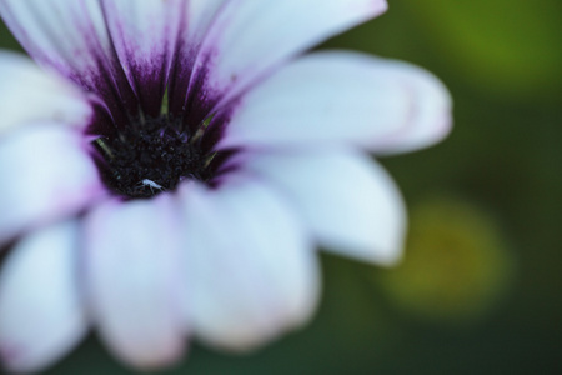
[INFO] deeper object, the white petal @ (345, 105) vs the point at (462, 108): the point at (462, 108)
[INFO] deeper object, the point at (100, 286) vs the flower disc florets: the flower disc florets
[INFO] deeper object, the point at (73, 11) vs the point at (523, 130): the point at (523, 130)
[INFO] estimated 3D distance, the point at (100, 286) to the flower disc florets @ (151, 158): 0.026 metres
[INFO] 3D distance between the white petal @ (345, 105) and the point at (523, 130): 0.058 metres
